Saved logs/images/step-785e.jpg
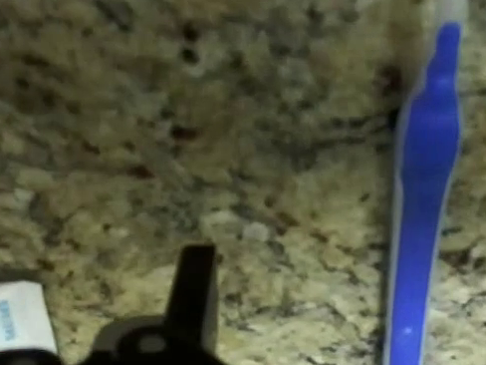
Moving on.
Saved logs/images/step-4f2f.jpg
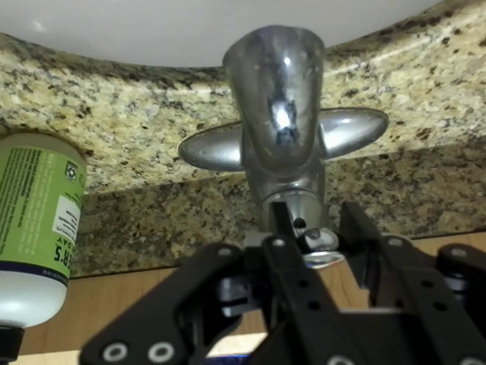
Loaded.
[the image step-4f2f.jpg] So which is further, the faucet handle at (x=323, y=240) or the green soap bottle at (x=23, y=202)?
The green soap bottle.
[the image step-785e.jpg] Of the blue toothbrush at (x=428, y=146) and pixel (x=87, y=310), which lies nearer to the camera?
The blue toothbrush at (x=428, y=146).
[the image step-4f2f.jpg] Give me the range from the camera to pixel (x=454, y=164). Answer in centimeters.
30.6 centimeters.
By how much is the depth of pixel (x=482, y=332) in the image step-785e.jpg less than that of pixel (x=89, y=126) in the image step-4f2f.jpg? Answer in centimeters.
7.2 centimeters.
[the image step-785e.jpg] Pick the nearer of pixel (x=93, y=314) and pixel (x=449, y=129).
Pixel (x=449, y=129).
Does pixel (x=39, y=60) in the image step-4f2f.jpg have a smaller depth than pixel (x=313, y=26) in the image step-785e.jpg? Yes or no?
No.
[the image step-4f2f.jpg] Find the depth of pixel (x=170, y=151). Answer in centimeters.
30.2 centimeters.
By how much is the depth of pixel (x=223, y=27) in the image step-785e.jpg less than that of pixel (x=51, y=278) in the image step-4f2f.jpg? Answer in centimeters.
9.9 centimeters.
